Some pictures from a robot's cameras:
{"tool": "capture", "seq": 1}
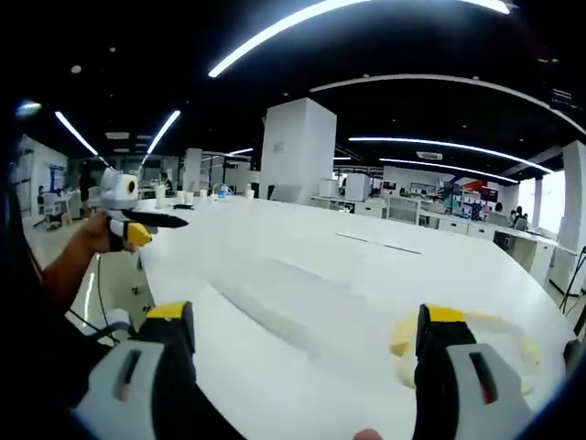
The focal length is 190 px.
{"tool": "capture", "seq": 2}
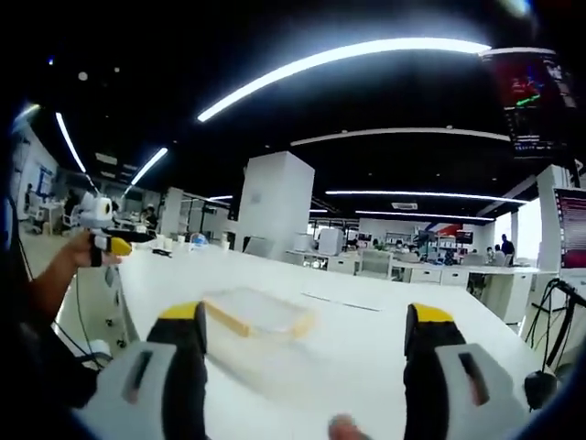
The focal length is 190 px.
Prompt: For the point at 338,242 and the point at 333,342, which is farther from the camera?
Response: The point at 338,242

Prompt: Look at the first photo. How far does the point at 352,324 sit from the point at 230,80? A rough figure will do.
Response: 3702 mm

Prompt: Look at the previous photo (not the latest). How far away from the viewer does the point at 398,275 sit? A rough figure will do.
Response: 343 mm

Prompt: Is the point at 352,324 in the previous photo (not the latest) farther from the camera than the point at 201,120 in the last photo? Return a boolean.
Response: False

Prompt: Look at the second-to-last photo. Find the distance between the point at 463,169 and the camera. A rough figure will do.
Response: 4474 mm

